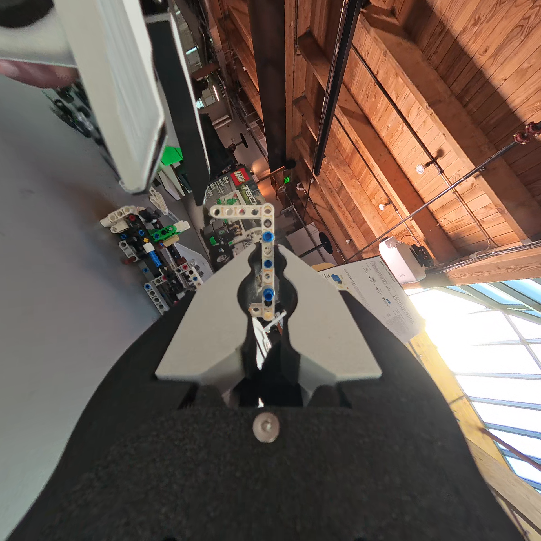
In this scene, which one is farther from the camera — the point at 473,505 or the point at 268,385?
the point at 268,385

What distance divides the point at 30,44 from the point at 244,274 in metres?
0.096

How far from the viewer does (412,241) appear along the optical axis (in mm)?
4236

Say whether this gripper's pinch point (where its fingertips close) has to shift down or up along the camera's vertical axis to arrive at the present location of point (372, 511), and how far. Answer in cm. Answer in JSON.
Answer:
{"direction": "down", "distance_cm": 5.6}

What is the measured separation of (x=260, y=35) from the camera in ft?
12.357

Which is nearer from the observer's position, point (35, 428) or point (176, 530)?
point (176, 530)

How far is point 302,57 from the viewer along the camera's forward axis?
14.225 feet

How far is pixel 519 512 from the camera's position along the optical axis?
13.360 feet

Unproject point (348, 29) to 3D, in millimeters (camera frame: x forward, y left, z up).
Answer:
(2712, -931, 2880)

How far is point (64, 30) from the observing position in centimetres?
6.4

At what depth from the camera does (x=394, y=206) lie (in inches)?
167.92

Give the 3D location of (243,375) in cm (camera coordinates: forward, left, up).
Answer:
(7.3, 0.9, -3.4)

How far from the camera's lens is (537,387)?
4483 millimetres

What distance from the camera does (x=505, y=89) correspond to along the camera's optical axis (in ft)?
6.750

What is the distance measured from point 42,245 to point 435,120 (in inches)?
136.03

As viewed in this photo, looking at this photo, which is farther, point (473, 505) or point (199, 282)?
point (199, 282)

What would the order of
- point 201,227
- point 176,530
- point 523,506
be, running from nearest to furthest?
1. point 176,530
2. point 201,227
3. point 523,506

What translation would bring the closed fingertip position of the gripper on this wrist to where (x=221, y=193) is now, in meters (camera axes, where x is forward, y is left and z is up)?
(0.429, 0.124, 0.181)

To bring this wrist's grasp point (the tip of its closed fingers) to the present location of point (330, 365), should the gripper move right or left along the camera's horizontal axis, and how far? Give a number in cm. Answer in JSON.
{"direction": "right", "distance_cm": 1.8}

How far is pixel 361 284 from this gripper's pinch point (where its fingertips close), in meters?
0.642

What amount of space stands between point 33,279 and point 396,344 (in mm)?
185

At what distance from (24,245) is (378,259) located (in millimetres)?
884

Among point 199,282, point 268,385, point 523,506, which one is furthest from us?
point 523,506

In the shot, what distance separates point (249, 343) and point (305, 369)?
1.9 cm

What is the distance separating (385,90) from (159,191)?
4034 millimetres

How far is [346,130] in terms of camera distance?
176.94 inches

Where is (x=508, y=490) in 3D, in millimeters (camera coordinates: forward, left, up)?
(4333, -4537, -4209)
